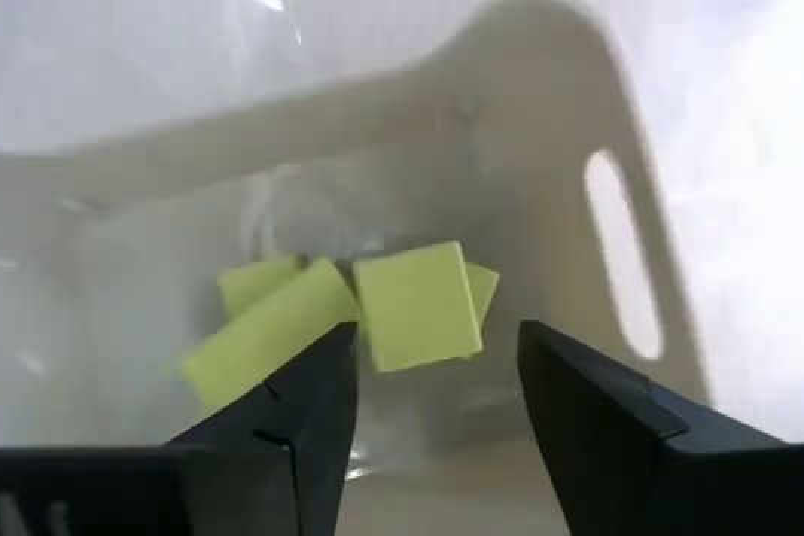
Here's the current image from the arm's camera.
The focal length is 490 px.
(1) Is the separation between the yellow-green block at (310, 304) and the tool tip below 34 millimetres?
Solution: No
